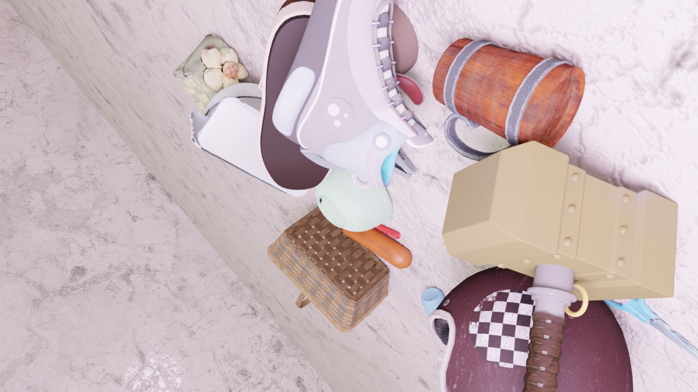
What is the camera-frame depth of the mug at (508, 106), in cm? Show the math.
Edge pixels: (432, 85), (584, 85)
Actual size across the line of sight ≈ 14.1 cm
Size in the image = 584 - 432 = 152 px
Focal length ≈ 500 px
Distance from the camera = focal length * actual size / size in the image = 500 * 14.1 / 152 = 46.4 cm
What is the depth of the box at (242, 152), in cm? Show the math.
Edge pixels: (191, 127), (308, 190)
Actual size across the line of sight ≈ 21.4 cm
Size in the image = sqrt((308 - 191)^2 + (190 - 127)^2) = 133 px
Distance from the camera = focal length * actual size / size in the image = 500 * 21.4 / 133 = 80.5 cm
